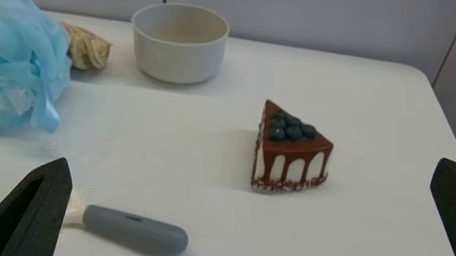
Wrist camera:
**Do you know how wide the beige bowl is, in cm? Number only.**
10.5

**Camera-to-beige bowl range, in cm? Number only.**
61.8

